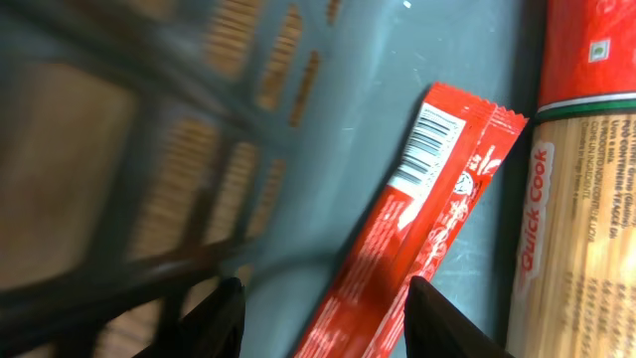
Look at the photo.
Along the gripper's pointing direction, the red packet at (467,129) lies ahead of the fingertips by 1.4 in.
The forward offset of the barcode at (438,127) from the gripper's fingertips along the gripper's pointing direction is 1.4 in.
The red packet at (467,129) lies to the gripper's right.
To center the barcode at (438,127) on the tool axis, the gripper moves 1.7 in right and 1.6 in up.
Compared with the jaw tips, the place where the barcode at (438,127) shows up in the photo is higher.
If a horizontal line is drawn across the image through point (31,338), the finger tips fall above it.
